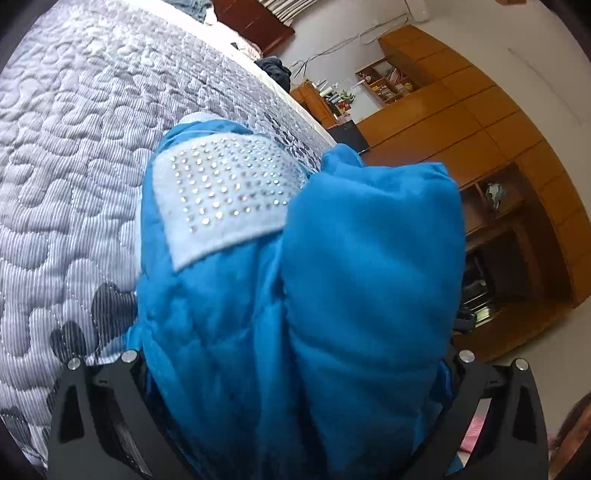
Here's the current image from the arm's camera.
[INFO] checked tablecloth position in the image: no checked tablecloth in this image
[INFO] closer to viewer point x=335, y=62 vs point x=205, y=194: point x=205, y=194
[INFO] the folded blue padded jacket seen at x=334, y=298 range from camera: 6.3 cm
